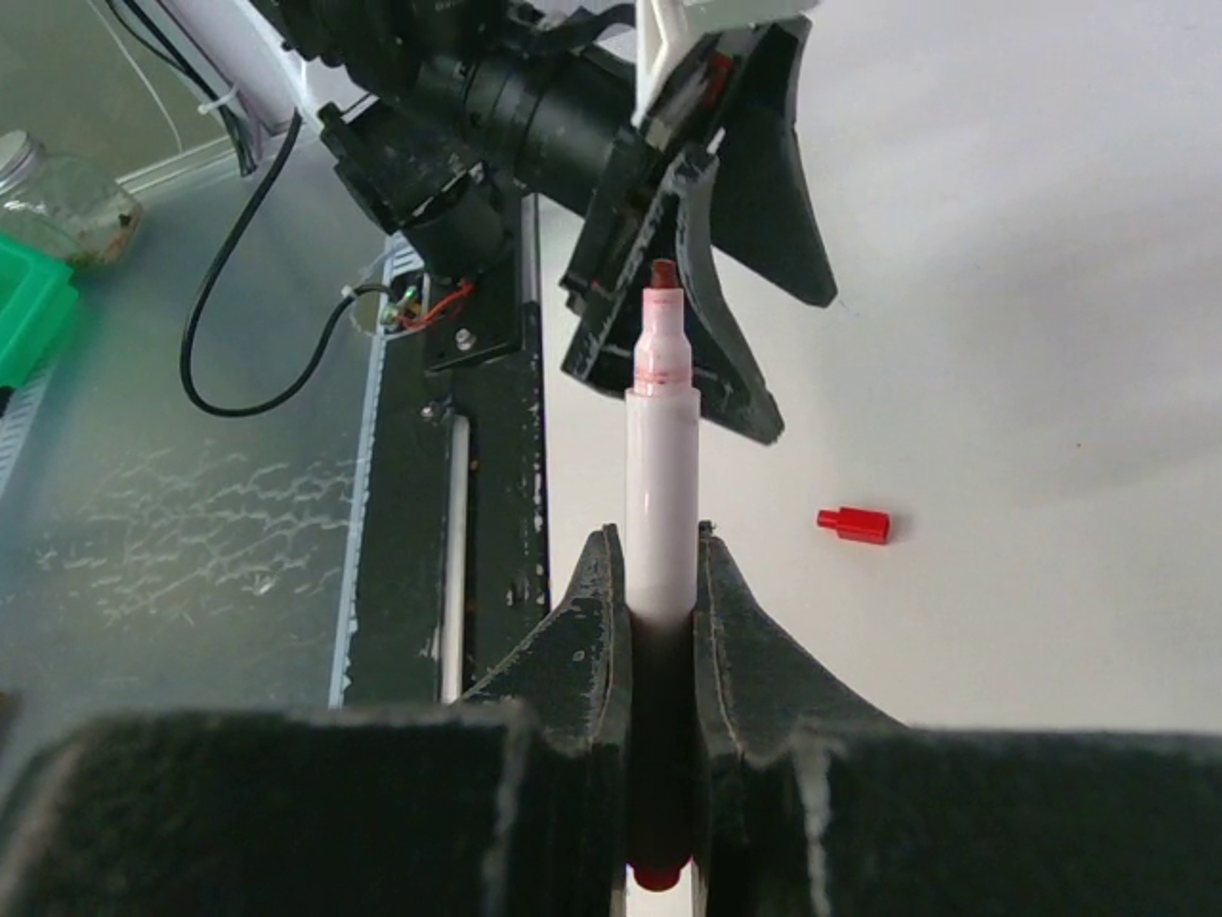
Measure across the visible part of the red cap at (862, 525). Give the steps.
True size ≈ 3.5 cm
Edge pixels: (817, 519), (889, 529)
Size in pixels = √((889 - 817)² + (529 - 519)²) = 73 px
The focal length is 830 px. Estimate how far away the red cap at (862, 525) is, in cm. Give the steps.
Distance from the camera = focal length × true size / size in pixels = 830 × 3.5 / 73 = 39.8 cm
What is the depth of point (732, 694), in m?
0.080
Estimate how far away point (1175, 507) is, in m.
0.365
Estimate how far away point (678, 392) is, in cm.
9.7
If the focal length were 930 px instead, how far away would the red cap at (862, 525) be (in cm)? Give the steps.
Distance from the camera = focal length × true size / size in pixels = 930 × 3.5 / 73 = 44.6 cm
